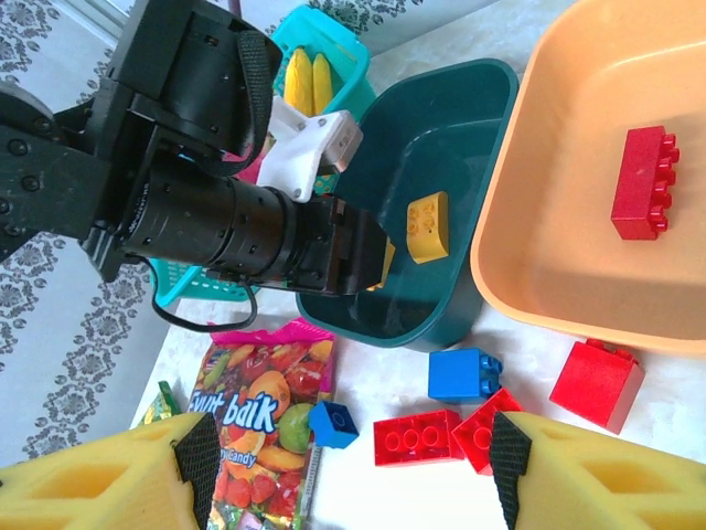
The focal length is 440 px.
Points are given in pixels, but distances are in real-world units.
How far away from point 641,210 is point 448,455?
0.634ft

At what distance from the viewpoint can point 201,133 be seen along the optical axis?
0.204 meters

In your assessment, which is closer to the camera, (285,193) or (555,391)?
(555,391)

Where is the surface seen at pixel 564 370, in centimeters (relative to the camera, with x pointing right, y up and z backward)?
(12.2, -5.8, -25.0)

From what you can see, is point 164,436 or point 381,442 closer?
point 164,436

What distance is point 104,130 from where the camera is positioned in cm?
18.4

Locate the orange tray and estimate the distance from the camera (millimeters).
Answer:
[574,110], 334 millimeters

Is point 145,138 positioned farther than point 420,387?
No

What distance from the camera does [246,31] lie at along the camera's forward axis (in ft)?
0.651

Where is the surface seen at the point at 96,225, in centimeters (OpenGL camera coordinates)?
(-12.0, 2.1, -20.1)

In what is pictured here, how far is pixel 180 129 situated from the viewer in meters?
0.201

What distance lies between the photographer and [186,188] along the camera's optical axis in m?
0.214

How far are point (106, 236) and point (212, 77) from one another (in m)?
0.092

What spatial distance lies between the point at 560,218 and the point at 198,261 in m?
0.253

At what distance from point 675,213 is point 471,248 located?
12.7 cm

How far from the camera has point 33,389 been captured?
59.4cm

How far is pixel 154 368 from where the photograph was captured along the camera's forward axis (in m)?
0.652

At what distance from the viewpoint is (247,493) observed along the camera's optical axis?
0.350 meters
